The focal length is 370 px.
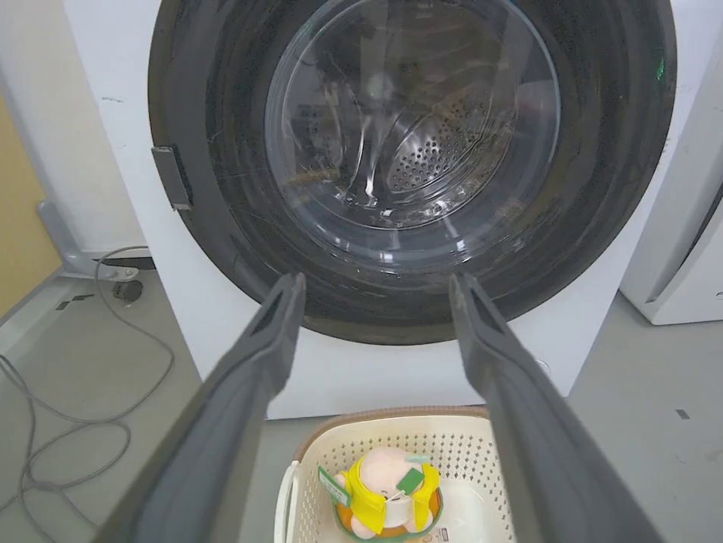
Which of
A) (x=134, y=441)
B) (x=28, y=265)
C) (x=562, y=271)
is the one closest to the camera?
(x=562, y=271)

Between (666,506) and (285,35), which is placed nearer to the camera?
(285,35)

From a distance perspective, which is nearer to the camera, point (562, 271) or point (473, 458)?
point (562, 271)

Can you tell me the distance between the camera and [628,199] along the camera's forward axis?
0.369m

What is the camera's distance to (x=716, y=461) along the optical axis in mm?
550

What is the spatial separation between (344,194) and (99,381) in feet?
2.266

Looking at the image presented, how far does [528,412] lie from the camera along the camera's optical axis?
6.2cm

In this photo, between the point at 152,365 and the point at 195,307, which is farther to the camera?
the point at 152,365

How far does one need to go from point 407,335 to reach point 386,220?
15.1 cm

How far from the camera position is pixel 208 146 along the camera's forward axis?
0.351 m

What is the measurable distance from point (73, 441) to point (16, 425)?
0.460ft

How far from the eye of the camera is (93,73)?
332 millimetres

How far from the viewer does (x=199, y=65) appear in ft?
1.027

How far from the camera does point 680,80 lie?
1.113ft

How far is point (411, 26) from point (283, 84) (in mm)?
137

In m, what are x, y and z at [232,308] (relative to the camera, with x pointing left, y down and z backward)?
(0.171, 0.048, -0.496)

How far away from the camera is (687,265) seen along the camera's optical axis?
0.694 m

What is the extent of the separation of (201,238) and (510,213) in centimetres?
35.4

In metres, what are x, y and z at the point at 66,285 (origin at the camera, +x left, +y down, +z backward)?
(0.806, 0.038, -1.026)

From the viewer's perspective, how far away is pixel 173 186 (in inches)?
14.08

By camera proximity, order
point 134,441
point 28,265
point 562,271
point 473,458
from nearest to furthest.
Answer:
1. point 562,271
2. point 473,458
3. point 134,441
4. point 28,265

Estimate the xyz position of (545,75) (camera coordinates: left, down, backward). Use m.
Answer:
(-0.186, -0.199, -0.355)

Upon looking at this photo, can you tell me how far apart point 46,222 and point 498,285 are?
42.08 inches
